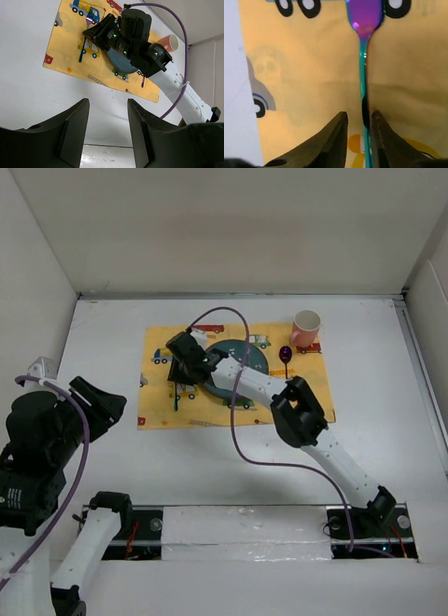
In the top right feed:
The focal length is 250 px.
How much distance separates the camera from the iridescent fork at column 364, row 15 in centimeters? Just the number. 13.2
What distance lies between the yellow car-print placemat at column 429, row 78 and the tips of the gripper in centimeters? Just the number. 4.9
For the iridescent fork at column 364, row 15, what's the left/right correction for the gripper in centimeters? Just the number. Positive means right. 0.4
